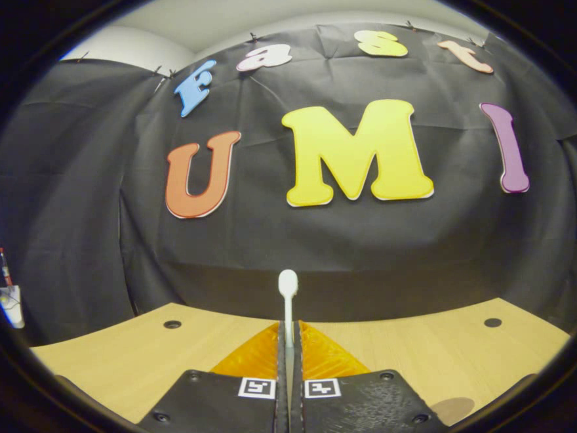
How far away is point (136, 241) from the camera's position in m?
0.696

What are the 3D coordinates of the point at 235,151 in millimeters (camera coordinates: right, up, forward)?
(-167, 231, 616)

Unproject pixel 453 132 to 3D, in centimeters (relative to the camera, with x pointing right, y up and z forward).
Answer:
(43.1, 26.2, 38.2)

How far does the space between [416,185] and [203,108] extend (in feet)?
2.694

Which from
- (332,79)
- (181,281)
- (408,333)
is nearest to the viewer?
(408,333)

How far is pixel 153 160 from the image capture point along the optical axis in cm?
72.7

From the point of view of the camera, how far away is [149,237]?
2.216 feet

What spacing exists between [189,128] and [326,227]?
689 millimetres

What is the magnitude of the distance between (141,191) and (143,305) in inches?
21.79

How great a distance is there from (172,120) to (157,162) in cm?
24.5

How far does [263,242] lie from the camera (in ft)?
1.772

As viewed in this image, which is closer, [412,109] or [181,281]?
[412,109]

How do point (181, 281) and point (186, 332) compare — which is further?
point (181, 281)

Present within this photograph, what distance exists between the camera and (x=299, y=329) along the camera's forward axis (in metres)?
0.119

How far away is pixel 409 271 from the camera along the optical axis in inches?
16.68

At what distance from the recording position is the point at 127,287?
2.206 feet

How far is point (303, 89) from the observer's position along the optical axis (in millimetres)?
556
